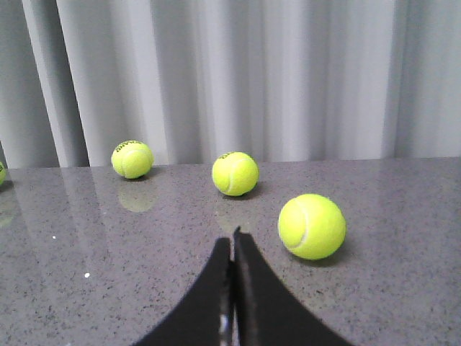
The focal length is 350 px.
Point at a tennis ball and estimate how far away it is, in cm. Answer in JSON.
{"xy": [311, 220], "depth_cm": 34.3}
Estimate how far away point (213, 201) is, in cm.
51.6
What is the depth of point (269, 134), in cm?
68.8
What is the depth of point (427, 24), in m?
0.591
